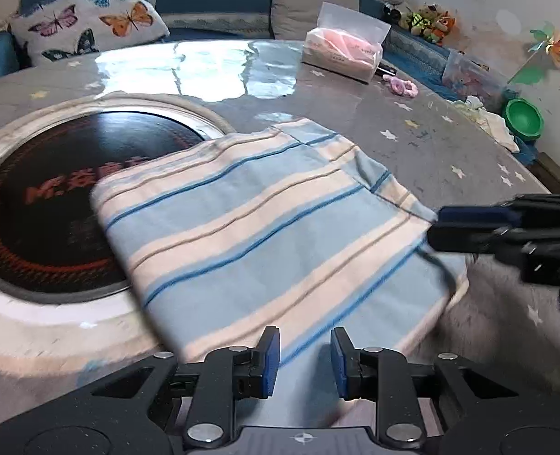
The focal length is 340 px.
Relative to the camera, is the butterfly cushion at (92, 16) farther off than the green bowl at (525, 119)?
no

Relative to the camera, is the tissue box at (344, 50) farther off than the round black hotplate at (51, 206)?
yes

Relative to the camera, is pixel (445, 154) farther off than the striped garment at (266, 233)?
yes

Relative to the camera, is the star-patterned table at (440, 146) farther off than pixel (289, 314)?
yes

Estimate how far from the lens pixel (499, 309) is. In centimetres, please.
23.3cm

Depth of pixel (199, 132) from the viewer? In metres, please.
0.328m

